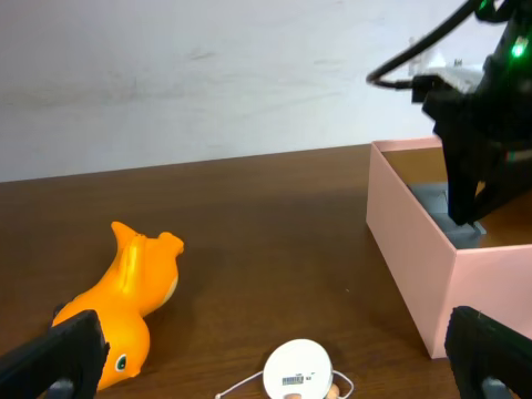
Tell me how far into the scene the orange toy sits, measured from the camera. Reply in plain English.
In camera coordinates, the orange toy has a depth of 27.7 cm.
How far sideways must you move the gripper to be aligned with the orange toy? Reply in plain English.
The left-right offset of the orange toy with respect to the end effector is 11.2 cm to the left.
